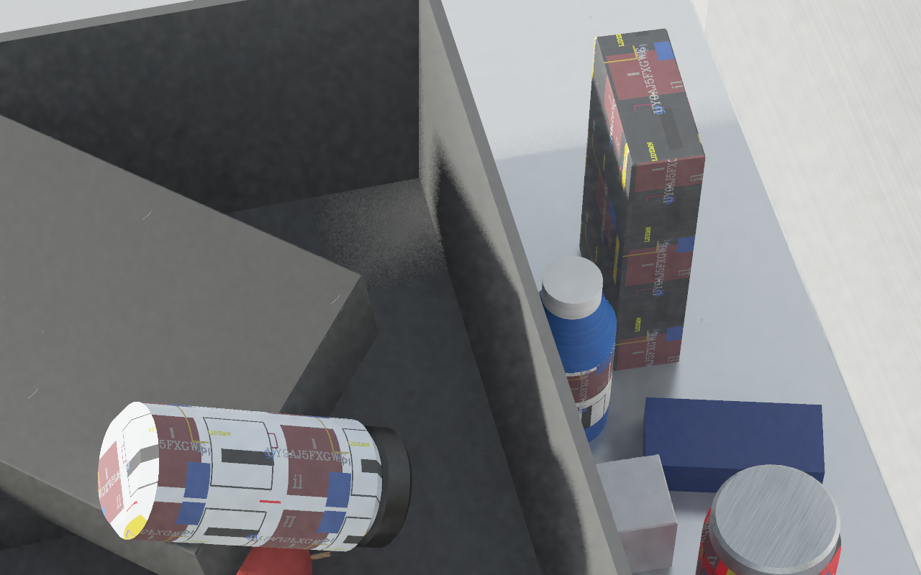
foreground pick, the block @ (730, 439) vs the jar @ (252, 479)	jar
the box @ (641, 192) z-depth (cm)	133
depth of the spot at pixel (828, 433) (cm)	142
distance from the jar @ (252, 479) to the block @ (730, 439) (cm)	31
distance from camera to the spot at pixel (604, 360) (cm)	137
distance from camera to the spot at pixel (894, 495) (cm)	207
